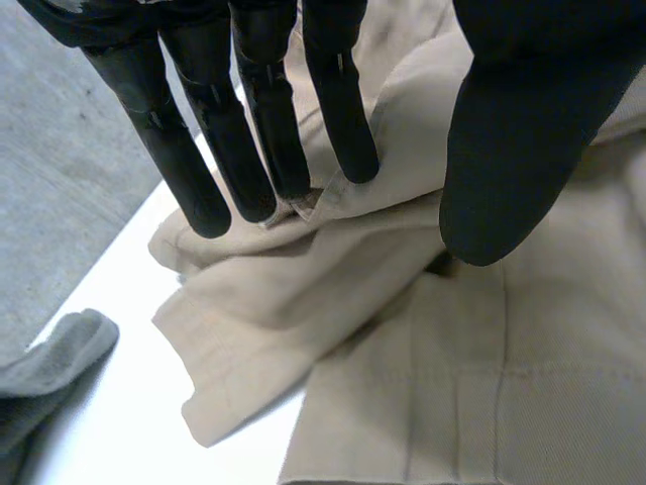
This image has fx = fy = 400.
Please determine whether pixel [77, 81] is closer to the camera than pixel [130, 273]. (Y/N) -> N
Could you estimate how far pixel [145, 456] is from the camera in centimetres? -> I'd say 25.2 cm.
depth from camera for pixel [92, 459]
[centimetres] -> Its depth is about 28.3 cm.
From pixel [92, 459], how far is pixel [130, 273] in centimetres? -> It's about 23.9 cm.
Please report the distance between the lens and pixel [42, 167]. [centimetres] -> 58.8 cm or so.
